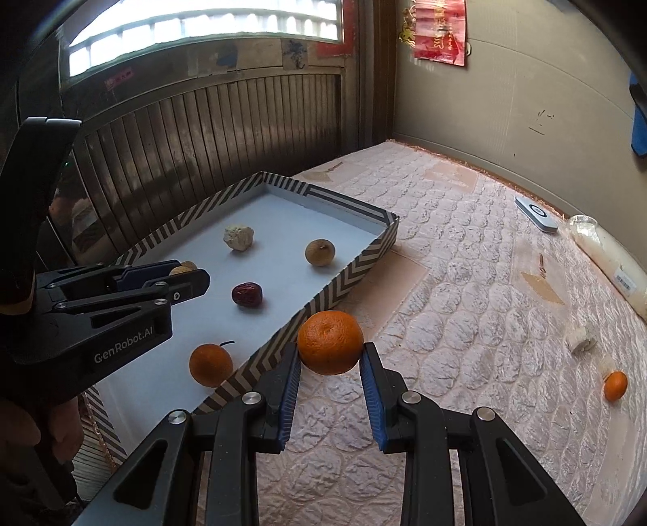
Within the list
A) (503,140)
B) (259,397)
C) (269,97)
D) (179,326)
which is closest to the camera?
(259,397)

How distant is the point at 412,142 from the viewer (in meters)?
0.69

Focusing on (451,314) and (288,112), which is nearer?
(451,314)

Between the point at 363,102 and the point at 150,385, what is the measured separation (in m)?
0.81

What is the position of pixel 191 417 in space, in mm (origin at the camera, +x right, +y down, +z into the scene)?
(-45, 43, 66)

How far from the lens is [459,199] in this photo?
0.35 m

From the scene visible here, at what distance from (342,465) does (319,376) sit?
0.07 metres

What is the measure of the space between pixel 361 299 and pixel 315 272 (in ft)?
0.17

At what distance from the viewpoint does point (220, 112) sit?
332 millimetres

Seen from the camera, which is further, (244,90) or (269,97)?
(269,97)

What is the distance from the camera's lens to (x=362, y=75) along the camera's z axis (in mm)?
521

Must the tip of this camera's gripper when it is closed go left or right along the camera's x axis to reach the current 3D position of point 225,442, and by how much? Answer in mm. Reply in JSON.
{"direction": "left", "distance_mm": 29}

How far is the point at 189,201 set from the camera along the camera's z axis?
0.38 metres

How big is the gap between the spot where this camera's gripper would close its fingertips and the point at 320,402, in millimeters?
51

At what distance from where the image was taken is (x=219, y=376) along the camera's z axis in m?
0.15

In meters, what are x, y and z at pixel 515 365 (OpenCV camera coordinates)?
(0.165, 0.067, 0.162)

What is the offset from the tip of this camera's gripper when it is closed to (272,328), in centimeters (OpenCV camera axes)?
(-4.4, -0.4, 6.8)

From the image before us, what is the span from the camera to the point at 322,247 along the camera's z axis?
0.740 feet

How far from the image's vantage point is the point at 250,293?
202 millimetres

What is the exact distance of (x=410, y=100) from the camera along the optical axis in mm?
595

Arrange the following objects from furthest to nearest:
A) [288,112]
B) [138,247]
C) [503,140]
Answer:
1. [503,140]
2. [288,112]
3. [138,247]

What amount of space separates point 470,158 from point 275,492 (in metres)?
0.85

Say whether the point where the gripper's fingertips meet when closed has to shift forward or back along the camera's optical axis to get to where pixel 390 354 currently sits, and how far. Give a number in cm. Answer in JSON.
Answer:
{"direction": "forward", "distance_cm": 5.2}

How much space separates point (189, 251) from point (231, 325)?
5.27 inches

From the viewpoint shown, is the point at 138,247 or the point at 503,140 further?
the point at 503,140

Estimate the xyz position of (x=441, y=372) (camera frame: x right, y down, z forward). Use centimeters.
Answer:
(8.8, 6.4, 16.7)
